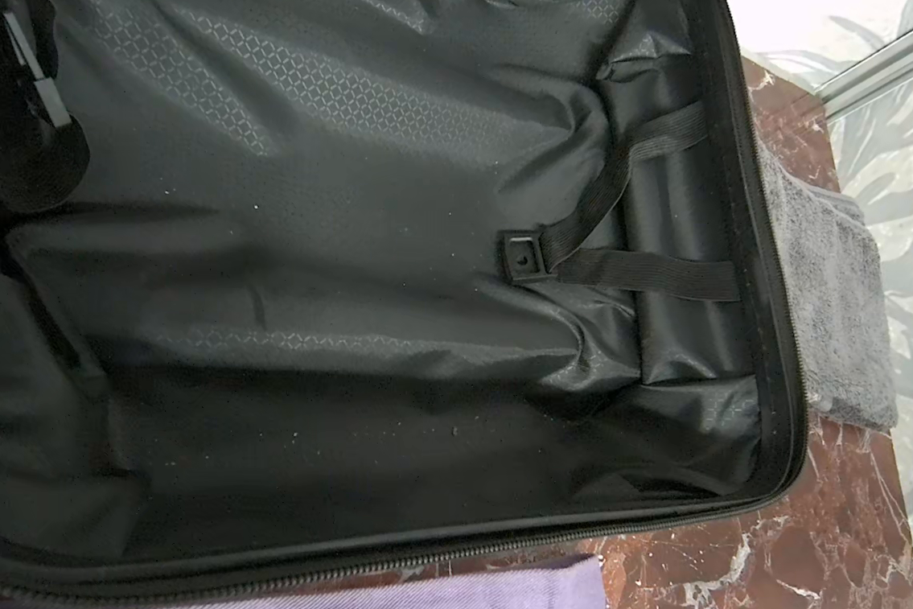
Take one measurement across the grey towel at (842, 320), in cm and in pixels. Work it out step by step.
Physical span ~ 21.5 cm
Endpoints: (814, 186), (864, 426)
Apparent span = sqrt((864 - 814)**2 + (426 - 186)**2) = 245 px
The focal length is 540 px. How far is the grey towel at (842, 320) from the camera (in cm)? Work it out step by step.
Distance from the camera = focal length * physical span / apparent span = 540 * 21.5 / 245 = 47.4 cm
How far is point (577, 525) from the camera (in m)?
0.187
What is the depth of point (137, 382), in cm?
20.4
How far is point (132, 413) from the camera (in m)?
0.202
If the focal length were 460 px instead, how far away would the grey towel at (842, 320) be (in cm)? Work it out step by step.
Distance from the camera = focal length * physical span / apparent span = 460 * 21.5 / 245 = 40.4 cm
